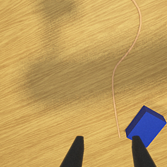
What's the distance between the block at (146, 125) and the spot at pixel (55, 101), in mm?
156 mm
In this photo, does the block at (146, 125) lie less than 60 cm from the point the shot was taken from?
Yes
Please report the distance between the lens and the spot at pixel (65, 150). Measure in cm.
39.2 cm
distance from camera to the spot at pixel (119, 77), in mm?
329 mm
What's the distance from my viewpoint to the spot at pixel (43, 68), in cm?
33.5 cm
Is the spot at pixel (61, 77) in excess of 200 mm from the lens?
Yes
